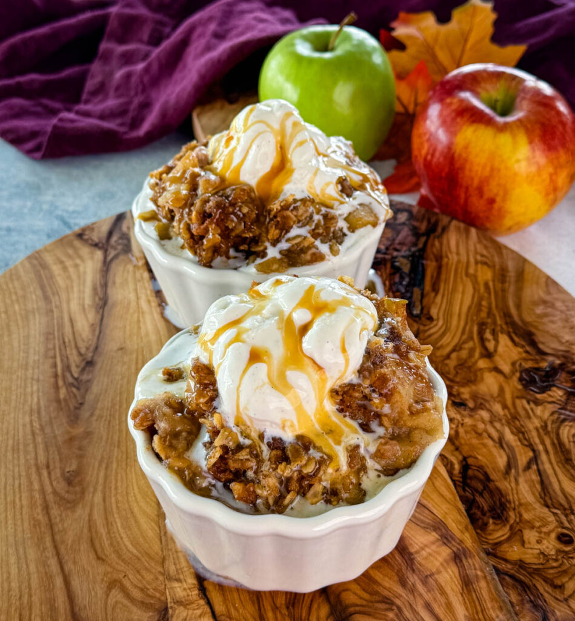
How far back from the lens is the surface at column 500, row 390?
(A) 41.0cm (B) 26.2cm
A
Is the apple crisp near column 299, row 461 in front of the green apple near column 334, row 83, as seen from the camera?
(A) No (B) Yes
B
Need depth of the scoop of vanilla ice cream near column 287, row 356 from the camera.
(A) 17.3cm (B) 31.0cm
B
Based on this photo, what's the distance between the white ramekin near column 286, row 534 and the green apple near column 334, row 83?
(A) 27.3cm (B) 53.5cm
A
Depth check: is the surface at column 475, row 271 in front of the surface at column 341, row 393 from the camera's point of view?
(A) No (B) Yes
A
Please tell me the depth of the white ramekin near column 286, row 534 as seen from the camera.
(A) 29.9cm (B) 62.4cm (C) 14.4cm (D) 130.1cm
A
